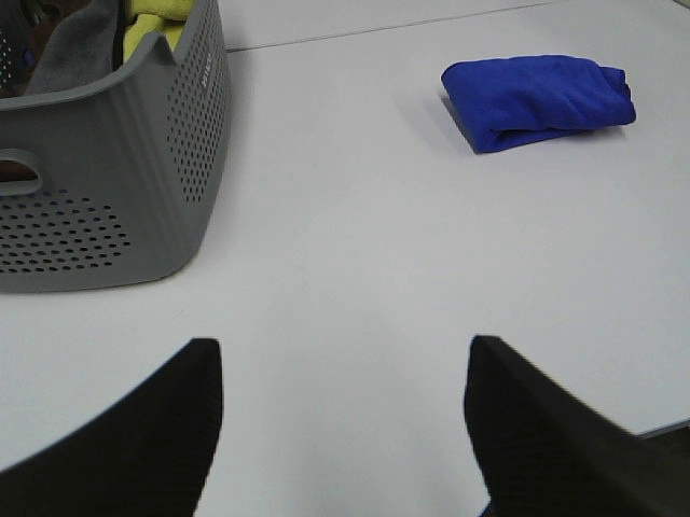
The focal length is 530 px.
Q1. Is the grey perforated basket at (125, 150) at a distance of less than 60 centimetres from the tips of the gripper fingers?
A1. Yep.

